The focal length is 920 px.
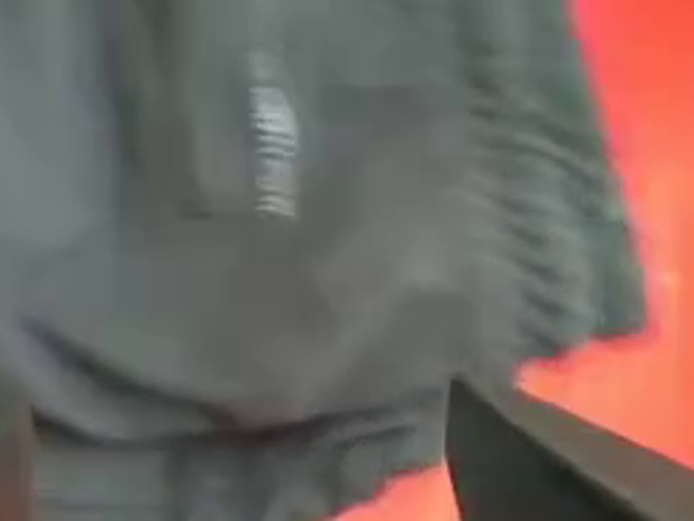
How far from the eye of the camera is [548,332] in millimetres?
255

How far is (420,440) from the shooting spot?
0.25 meters

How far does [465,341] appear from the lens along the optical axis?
0.795 ft

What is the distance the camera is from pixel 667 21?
0.37 metres

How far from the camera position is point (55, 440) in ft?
0.66

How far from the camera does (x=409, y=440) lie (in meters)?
0.24

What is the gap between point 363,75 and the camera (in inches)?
10.38

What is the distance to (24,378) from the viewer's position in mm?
189

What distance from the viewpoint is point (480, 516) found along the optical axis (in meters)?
0.10

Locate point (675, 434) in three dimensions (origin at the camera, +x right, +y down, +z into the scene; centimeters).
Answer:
(10.2, 5.6, 32.2)
